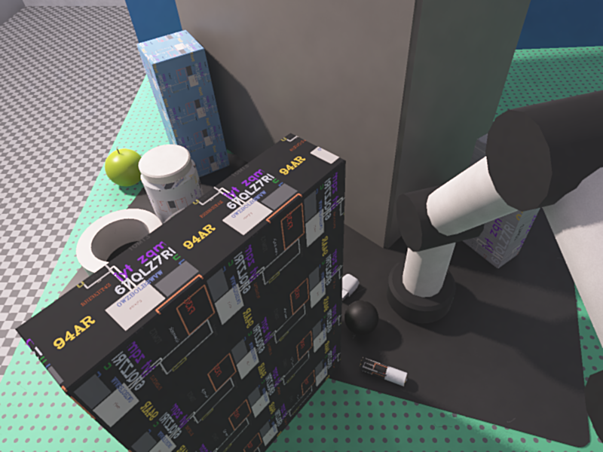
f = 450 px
spatial distance the point at (103,407) to the jar at (169,179) - 15.2 inches
spatial distance the box at (211,313) to the battery at (383,371) - 11.5 inches
spatial distance the point at (319,161) to the point at (0,117) - 107.8 inches
spatial distance the point at (93,242) to the point at (278,192) - 16.4 inches
spatial distance the point at (430,392) to the point at (406,322) - 3.4 inches
distance camera to the box at (211,313) - 10.2 inches
viewer distance to the battery at (383,371) - 19.3 inches
viewer distance to the jar at (169,179) - 22.6 inches
